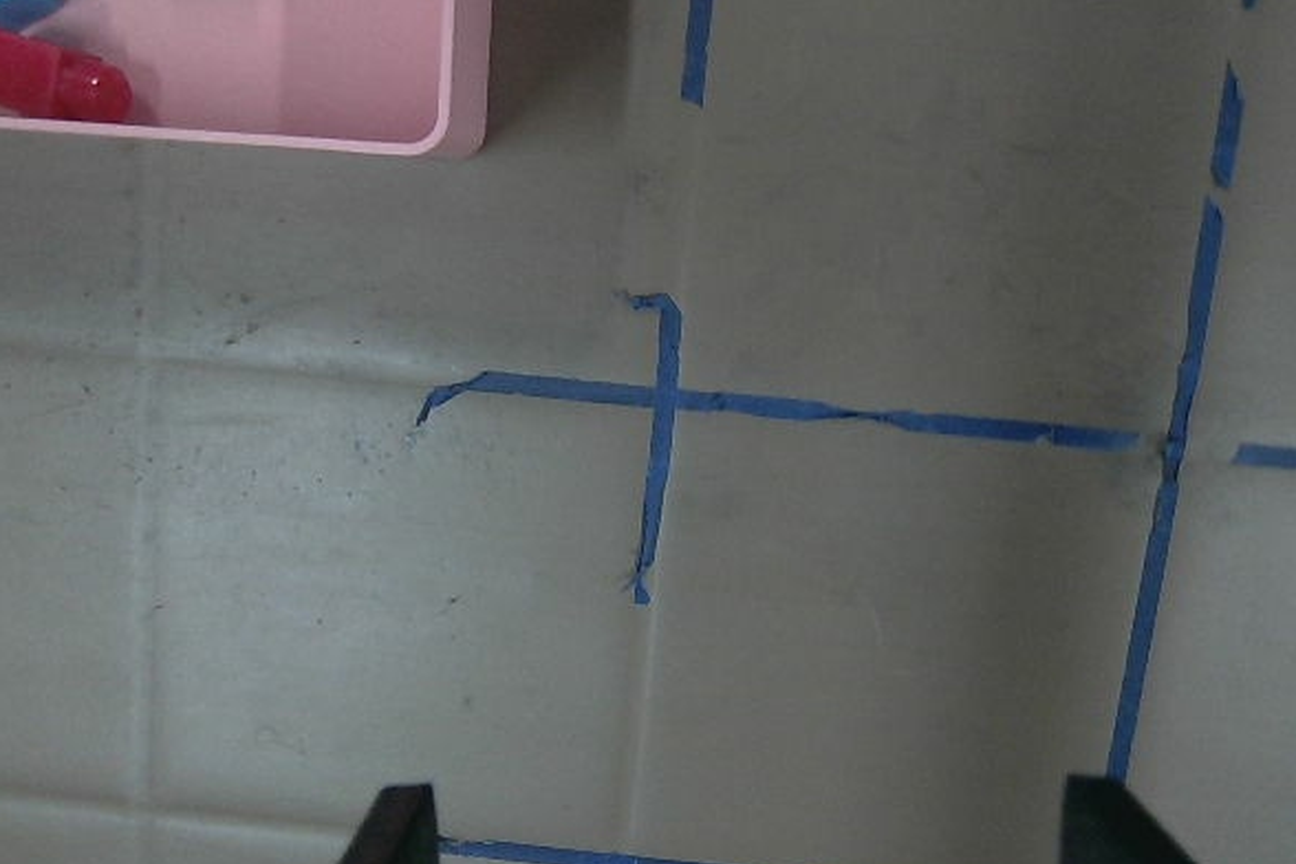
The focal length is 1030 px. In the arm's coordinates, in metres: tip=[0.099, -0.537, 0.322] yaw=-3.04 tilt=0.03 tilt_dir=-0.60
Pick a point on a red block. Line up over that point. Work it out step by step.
Red block: at (38, 80)
Going straight down, the gripper lands at: (712, 492)
Offset right in the image ≈ -0.285 m
Offset up in the image ≈ 0.191 m
Image right, in the arm's axes = (cos(yaw), sin(yaw)) = (cos(-3.04), sin(-3.04)) = (-0.995, -0.101)
Image up, in the arm's axes = (-sin(yaw), cos(yaw)) = (0.101, -0.995)
Move = offset right × image right + offset up × image up = -0.285 × (-0.995, -0.101) + 0.191 × (0.101, -0.995) = (0.303, -0.161) m
New position = tip + move = (0.099, -0.537) + (0.303, -0.161) = (0.402, -0.698) m
Distance to move = √(0.303² + (-0.161)²) = 0.343 m
Lined up before moving (within 0.02 m)? 0.343 ≥ 0.02, so no
